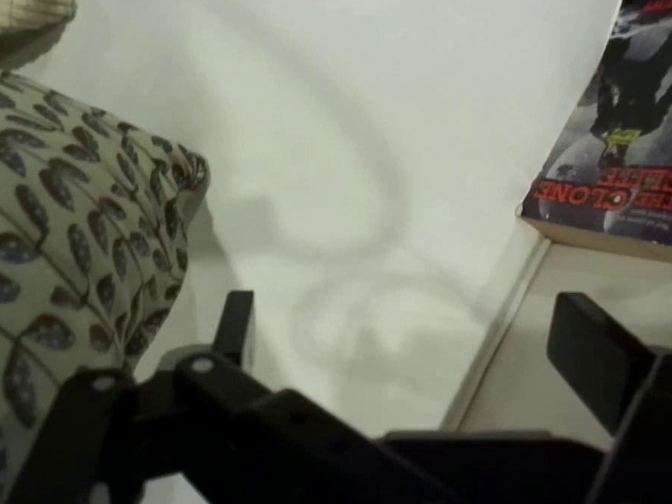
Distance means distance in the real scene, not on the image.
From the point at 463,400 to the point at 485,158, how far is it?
16.8cm

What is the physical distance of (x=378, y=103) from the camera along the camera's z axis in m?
0.363

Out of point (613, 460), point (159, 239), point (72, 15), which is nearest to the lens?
point (613, 460)

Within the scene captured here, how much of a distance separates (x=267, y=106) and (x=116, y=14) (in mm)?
105

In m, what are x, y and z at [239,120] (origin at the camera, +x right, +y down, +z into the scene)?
(-0.061, -0.083, 0.343)

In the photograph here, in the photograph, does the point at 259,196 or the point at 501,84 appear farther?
the point at 501,84

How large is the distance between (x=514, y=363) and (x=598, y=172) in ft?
0.447

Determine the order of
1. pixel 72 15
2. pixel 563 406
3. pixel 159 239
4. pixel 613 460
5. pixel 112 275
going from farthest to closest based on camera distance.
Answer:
pixel 563 406, pixel 72 15, pixel 159 239, pixel 112 275, pixel 613 460

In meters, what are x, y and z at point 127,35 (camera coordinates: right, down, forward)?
(-0.127, -0.132, 0.327)

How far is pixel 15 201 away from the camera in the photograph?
0.167m

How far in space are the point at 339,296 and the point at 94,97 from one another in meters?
0.197

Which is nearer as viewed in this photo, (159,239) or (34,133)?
(34,133)

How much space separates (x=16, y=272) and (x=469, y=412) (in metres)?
0.323

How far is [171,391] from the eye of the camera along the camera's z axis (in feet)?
0.363

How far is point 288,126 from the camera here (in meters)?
0.351

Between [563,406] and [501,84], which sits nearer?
[563,406]

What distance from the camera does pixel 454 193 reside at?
1.240 ft

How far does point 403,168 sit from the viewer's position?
14.53 inches

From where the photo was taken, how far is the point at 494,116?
1.251 feet

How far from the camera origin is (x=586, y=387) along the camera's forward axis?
14.6cm

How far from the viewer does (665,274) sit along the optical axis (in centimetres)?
33.1

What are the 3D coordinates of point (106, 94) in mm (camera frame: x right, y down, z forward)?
(-140, -96, 325)

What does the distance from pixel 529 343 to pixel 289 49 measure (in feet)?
0.831
